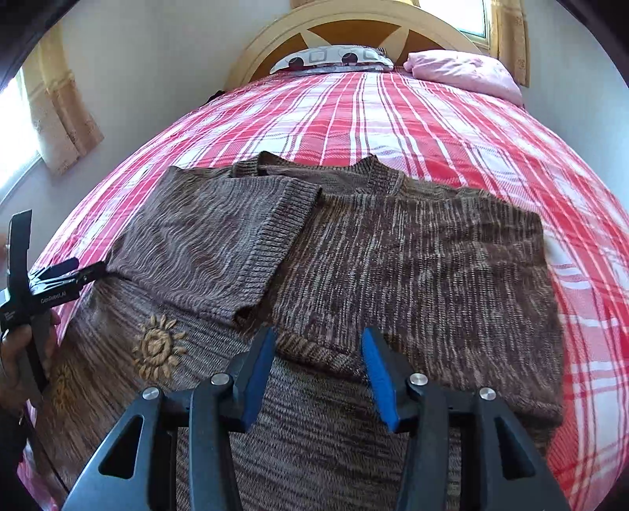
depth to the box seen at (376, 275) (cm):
can't see any box
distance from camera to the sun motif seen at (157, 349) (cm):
13.7
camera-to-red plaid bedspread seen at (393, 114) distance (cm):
37.4
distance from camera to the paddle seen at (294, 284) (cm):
not in frame
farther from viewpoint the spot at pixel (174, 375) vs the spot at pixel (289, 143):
spot at pixel (289, 143)
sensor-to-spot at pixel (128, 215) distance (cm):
27.9
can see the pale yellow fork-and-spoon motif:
false
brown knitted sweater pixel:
(413, 267)
